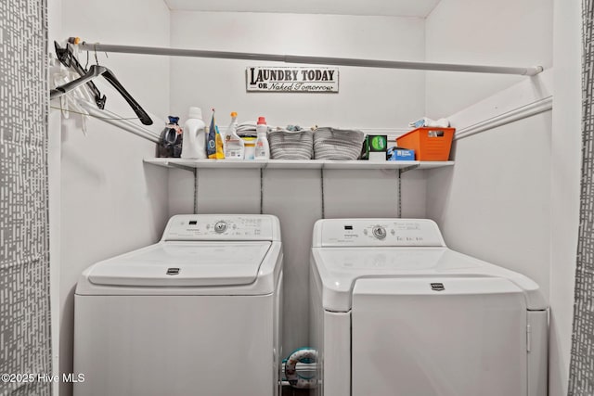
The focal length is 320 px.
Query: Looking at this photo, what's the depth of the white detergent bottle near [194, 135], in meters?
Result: It's roughly 1.590 m from the lens.
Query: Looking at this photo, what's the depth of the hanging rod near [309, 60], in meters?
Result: It's roughly 1.132 m from the lens.
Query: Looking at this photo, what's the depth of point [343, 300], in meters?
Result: It's roughly 0.988 m from the lens.
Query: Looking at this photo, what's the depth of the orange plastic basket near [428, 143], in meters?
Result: It's roughly 1.614 m from the lens.
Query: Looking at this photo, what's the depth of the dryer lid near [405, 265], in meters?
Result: It's roughly 1.210 m from the lens.
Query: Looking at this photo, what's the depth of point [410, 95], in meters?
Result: It's roughly 1.940 m from the lens.
